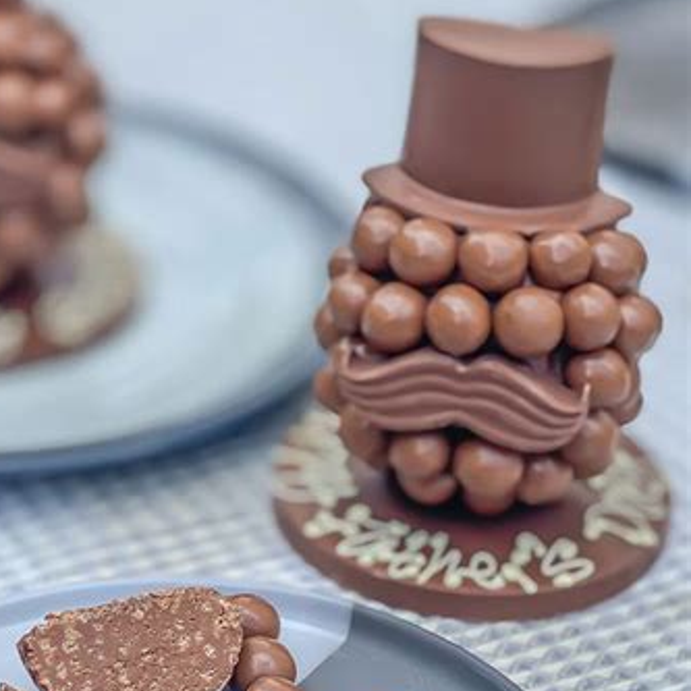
From one end to the other, the hat brim at (490, 214) is roughly 6.6 cm.
The span of the second chocolate head dessert at (490, 281) along its longest direction is 11.9 cm.
The span of the chocolate top hat at (505, 129) from edge to edge is 6.1 cm.
Seen from the camera, the second chocolate head dessert at (490, 281) lies at a depth of 65.6 cm.
Seen from the camera, the chocolate top hat at (505, 129) lies at a depth of 65.8 cm.
In this image, the depth of the hat brim at (490, 214) is roughly 66.3 cm.
